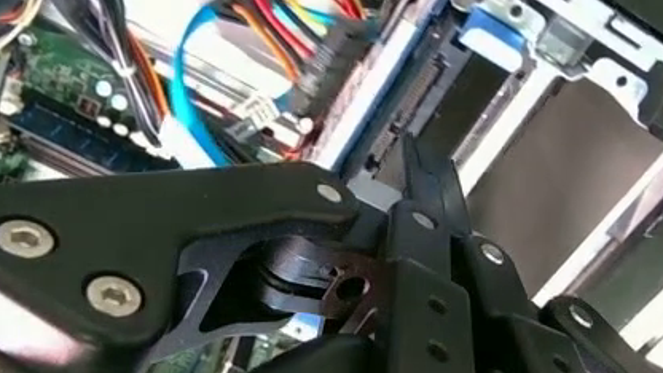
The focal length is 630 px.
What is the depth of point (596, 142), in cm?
25.1
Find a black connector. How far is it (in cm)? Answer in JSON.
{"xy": [348, 40], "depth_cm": 13.5}
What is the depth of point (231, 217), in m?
0.09
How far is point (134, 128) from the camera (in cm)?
32.9
